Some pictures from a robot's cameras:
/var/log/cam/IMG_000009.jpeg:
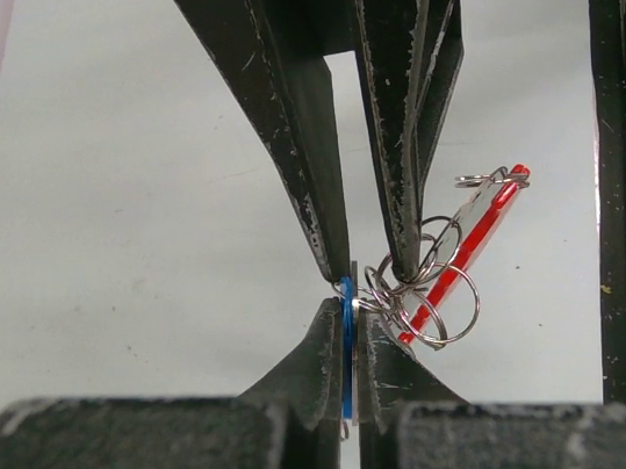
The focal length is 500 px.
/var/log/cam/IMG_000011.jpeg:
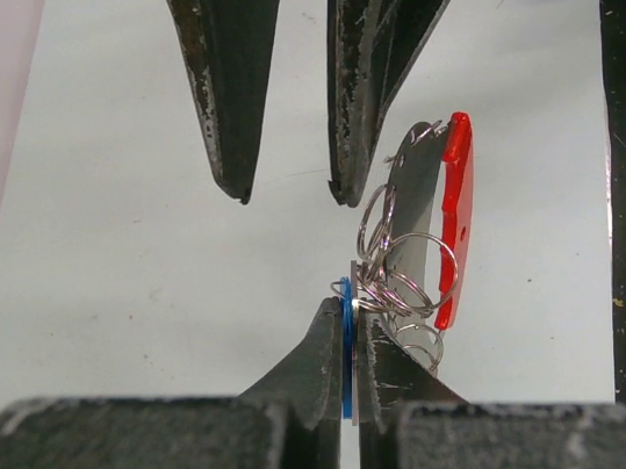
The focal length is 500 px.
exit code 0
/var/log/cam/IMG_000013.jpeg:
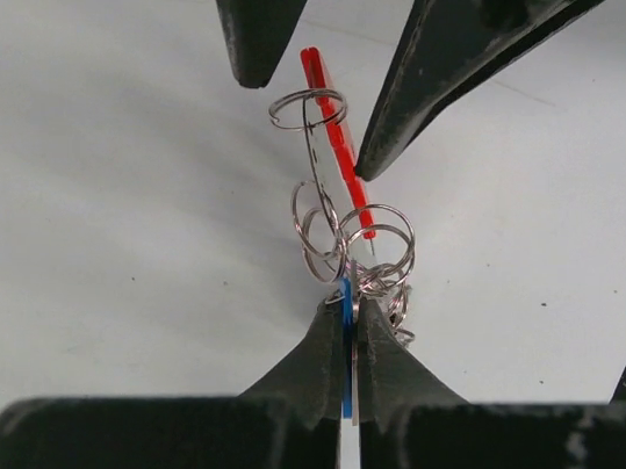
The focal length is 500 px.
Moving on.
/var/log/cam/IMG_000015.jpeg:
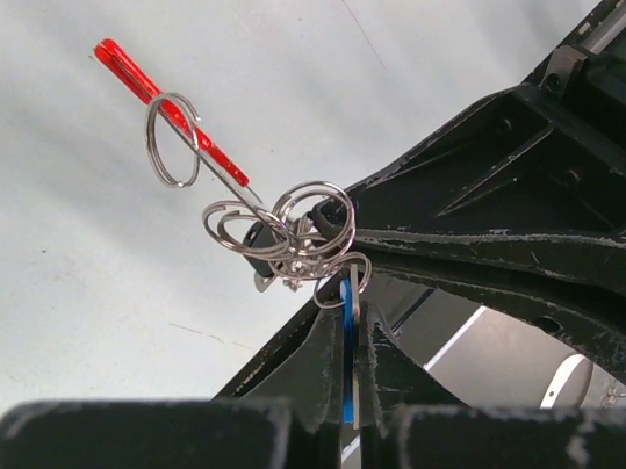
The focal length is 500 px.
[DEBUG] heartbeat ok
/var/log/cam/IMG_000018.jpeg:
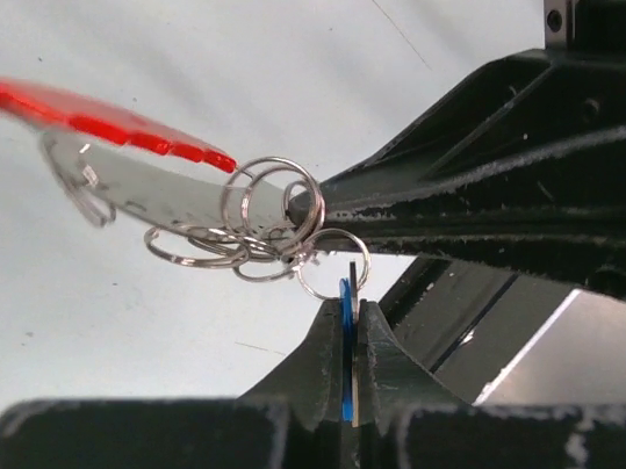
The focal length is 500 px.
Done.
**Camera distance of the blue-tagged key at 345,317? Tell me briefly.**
0.123 meters.

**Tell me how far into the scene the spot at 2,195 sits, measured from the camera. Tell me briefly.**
Roughly 0.343 meters.

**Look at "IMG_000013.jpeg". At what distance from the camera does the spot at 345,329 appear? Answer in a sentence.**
I'd say 0.118 meters.

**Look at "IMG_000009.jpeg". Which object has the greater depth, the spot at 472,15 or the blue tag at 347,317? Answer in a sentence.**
The spot at 472,15 sits farther back.

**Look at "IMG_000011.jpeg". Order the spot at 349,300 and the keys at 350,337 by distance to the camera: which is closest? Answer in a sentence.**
It's the keys at 350,337.

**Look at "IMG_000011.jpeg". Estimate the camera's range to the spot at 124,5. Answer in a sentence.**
Its depth is about 0.670 meters.

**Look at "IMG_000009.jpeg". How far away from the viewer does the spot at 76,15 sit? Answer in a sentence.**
I'd estimate 0.658 meters.

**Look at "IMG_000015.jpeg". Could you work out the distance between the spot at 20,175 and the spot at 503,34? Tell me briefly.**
Somewhere around 0.389 meters.

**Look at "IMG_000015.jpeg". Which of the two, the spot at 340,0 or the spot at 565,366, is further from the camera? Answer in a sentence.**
The spot at 565,366 is farther.

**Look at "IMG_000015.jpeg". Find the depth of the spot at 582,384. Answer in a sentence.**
It's about 0.582 meters away.

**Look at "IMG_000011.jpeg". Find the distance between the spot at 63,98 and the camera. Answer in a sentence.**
The camera is 0.679 meters from the spot at 63,98.

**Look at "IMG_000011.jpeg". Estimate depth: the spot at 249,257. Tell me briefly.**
Around 0.495 meters.

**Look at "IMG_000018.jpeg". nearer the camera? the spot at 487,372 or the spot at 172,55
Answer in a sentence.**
The spot at 172,55 is closer to the camera.

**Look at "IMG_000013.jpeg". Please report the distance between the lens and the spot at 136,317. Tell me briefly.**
Somewhere near 0.314 meters.

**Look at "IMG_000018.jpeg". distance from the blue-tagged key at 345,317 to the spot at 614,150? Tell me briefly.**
approx 0.070 meters

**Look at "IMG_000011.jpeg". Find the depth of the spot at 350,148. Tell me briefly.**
0.114 meters from the camera.

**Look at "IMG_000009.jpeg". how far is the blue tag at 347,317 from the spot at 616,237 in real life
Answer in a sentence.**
It's about 0.315 meters.

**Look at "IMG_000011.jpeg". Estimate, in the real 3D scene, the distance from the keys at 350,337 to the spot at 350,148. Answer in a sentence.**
I'd say 0.043 meters.

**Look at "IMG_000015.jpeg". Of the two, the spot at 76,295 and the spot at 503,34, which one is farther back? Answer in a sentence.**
The spot at 503,34 is the farther one.

